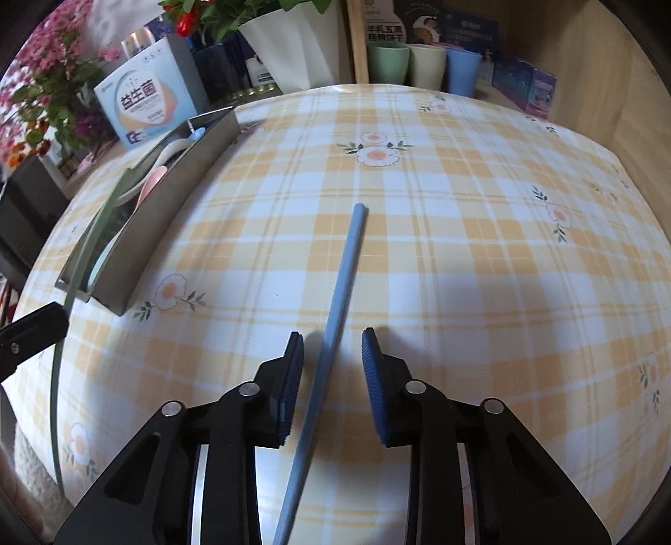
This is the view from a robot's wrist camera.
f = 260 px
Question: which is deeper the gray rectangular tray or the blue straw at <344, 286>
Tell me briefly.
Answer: The gray rectangular tray sits farther back.

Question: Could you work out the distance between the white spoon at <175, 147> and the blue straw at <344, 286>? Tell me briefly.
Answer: They're about 10.7 inches apart.

